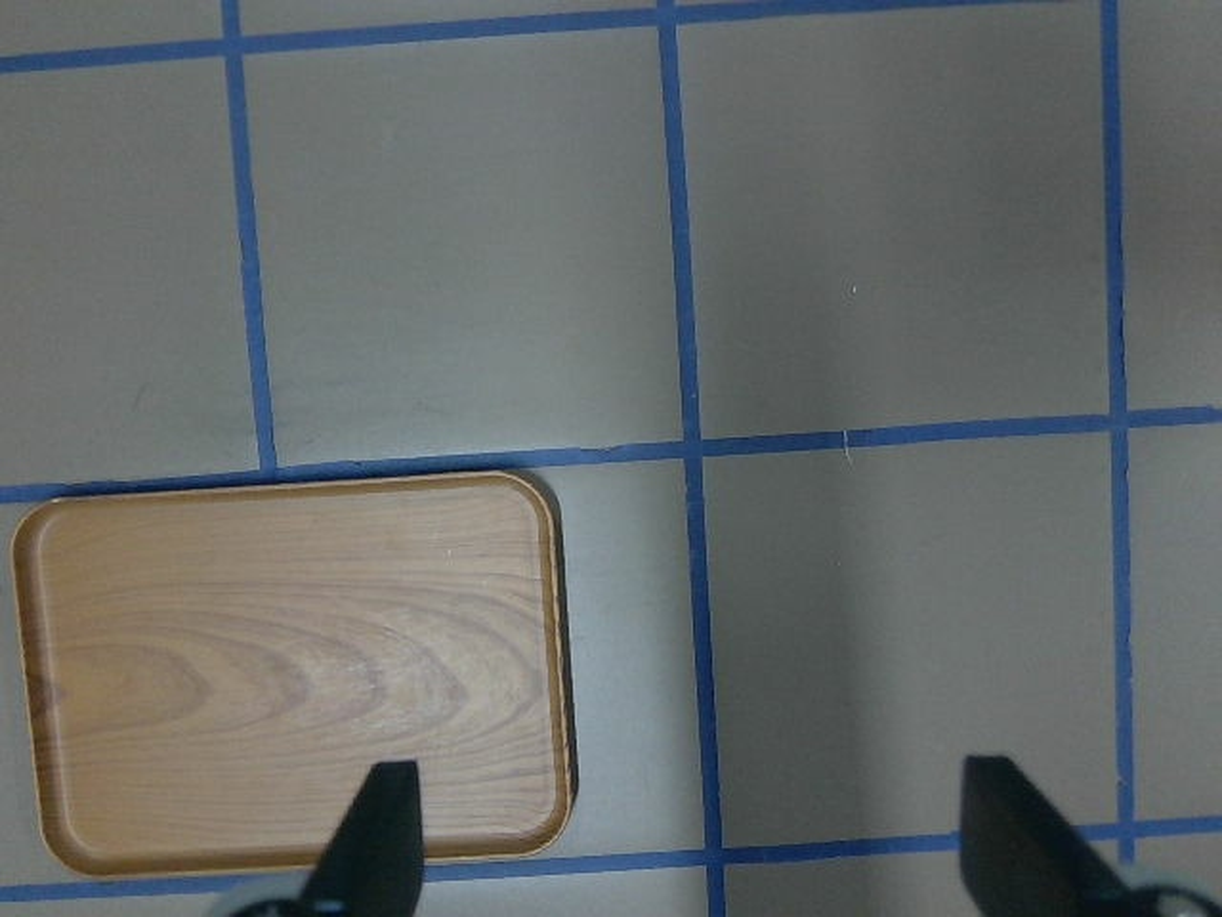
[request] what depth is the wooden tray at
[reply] 0.512 meters.
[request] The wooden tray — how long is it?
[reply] I make the wooden tray about 0.315 meters.
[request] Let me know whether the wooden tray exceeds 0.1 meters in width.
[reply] yes
